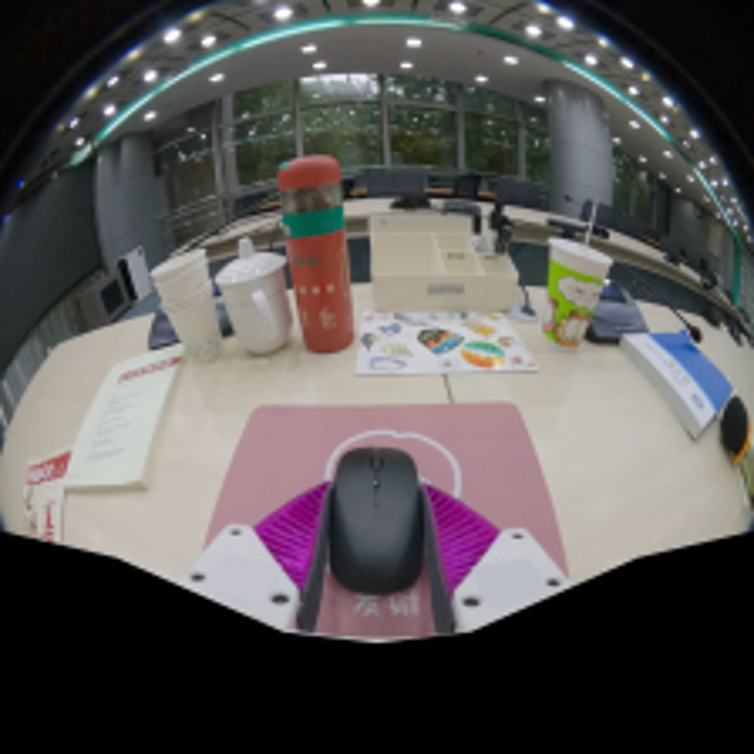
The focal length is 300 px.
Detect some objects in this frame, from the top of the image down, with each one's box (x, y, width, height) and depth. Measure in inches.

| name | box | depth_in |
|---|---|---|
| red thermos bottle | [279, 155, 74, 198] | 9.4 |
| beige storage box | [370, 212, 148, 101] | 16.6 |
| green drink cup | [542, 239, 71, 111] | 10.3 |
| white paper cup | [151, 249, 54, 34] | 11.1 |
| white ceramic mug | [215, 252, 78, 101] | 11.4 |
| white paper cup | [155, 263, 57, 40] | 11.3 |
| white paper cup | [162, 283, 50, 30] | 11.8 |
| white paper cup | [168, 296, 54, 64] | 12.6 |
| sticker sheet | [357, 310, 182, 64] | 14.3 |
| pink mouse pad | [205, 404, 364, 236] | 8.8 |

